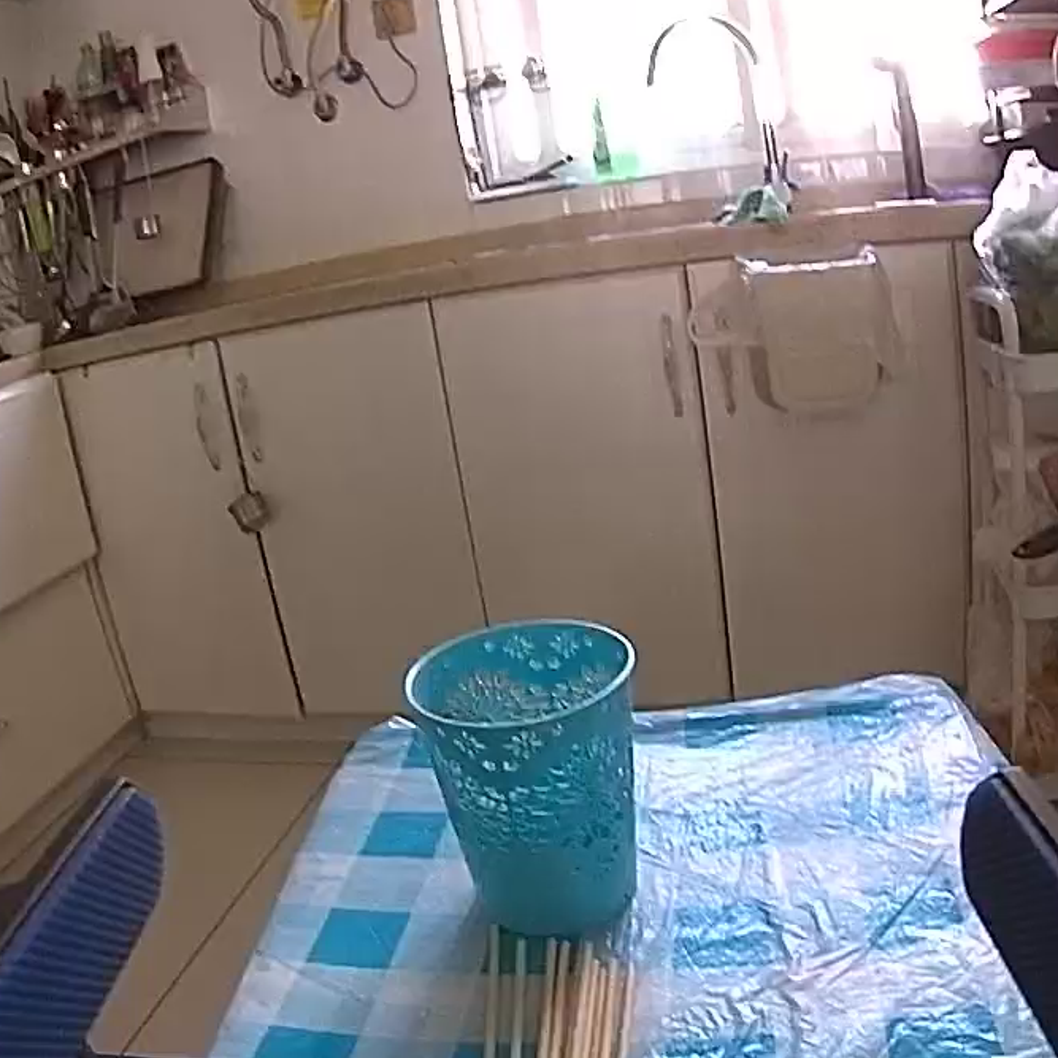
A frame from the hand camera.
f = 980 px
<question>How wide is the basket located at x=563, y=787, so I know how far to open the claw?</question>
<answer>10.7 centimeters</answer>
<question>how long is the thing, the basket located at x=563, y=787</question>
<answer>19.1 centimeters</answer>
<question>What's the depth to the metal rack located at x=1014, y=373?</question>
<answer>99.2 centimeters</answer>
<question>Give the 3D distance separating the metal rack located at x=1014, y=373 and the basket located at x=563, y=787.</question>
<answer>76.3 centimeters</answer>
